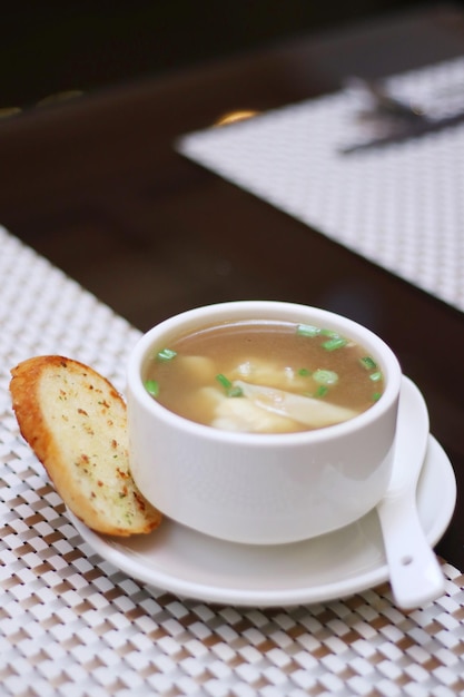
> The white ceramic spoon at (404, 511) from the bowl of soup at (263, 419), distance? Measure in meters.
0.070 m
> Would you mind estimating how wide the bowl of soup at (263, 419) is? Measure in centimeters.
10.5 cm
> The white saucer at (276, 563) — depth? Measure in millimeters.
609 mm
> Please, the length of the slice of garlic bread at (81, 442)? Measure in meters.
0.083 m
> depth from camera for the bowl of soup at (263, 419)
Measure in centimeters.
60.5 cm
